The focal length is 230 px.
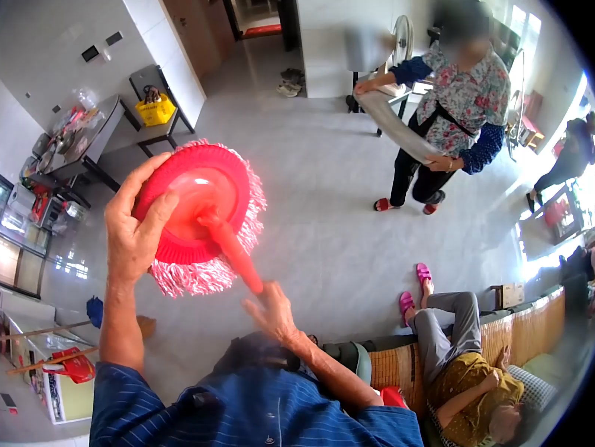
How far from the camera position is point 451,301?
37.67 inches

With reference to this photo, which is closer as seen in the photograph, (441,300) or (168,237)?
(168,237)

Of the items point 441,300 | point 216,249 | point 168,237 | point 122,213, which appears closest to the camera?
point 122,213

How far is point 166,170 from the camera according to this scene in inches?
8.14

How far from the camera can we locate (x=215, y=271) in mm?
306

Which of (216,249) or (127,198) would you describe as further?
(216,249)

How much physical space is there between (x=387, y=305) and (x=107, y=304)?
1.400 m

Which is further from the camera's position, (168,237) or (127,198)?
(168,237)

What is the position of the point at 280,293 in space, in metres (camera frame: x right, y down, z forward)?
(-0.032, 0.140, 0.447)

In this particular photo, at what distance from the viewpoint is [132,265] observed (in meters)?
0.190

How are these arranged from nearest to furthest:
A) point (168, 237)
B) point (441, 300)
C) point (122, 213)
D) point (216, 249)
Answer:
point (122, 213) → point (168, 237) → point (216, 249) → point (441, 300)

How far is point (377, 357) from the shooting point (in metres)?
0.856

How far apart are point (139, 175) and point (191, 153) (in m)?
0.062

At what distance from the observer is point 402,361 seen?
83.4 centimetres

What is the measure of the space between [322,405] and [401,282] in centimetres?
122.4

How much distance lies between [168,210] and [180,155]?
60 millimetres

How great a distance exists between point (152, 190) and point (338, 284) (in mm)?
1256

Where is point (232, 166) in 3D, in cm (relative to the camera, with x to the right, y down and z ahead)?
(-8.1, -7.2, 27.4)

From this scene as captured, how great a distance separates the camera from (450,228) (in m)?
1.281

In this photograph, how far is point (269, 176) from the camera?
156.5cm

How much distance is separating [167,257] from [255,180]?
0.575 ft

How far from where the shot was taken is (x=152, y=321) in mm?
1252

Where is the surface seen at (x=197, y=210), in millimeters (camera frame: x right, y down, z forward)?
(-118, -15, 253)
